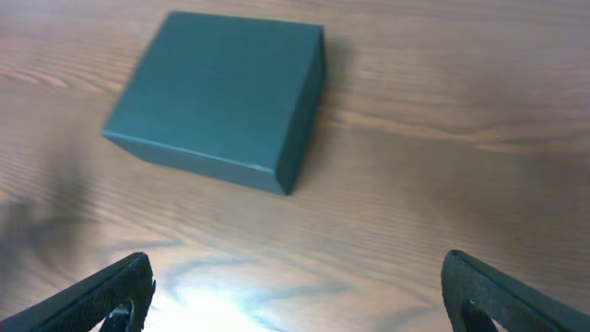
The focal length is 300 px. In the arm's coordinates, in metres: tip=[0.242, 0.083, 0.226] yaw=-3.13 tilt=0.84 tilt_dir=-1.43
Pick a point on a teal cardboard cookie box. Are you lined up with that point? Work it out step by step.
Teal cardboard cookie box: pixel (212, 118)
Where the gripper would land, going straight down: (326, 286)
Gap right in the image: about -0.103 m
Gap up in the image: about 0.154 m
Image right, in the arm's axes = (cos(yaw), sin(yaw)) = (cos(-3.13), sin(-3.13)) = (-1.000, -0.012)
Image up, in the arm's axes = (-sin(yaw), cos(yaw)) = (0.012, -1.000)
Move = gap right * image right + gap up * image up = -0.103 * (-1.000, -0.012) + 0.154 * (0.012, -1.000) = (0.105, -0.153) m
New position = tip + move = (0.242, 0.083) + (0.105, -0.153) = (0.347, -0.070) m
Length of the move = sqrt(0.105^2 + (-0.153)^2) = 0.186 m
Lined up (within 0.02 m)? 0.186 >= 0.02, so no
